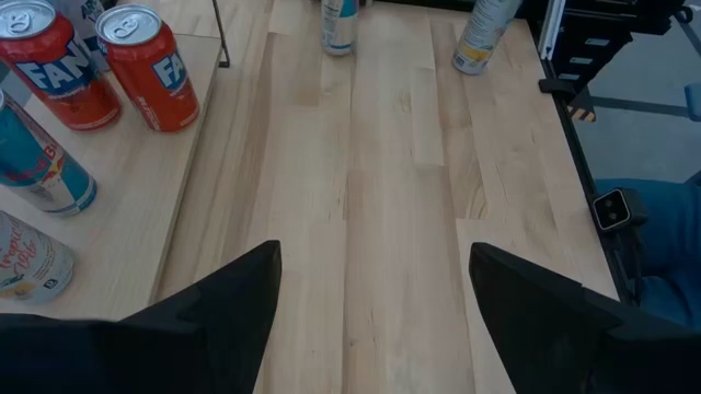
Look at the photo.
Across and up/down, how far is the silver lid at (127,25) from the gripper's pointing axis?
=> left 220 mm, up 97 mm
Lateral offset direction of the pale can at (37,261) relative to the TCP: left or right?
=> left
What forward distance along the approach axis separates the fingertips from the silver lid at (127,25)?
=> 263 mm
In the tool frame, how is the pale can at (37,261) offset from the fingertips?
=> left 263 mm, down 86 mm, forward 150 mm
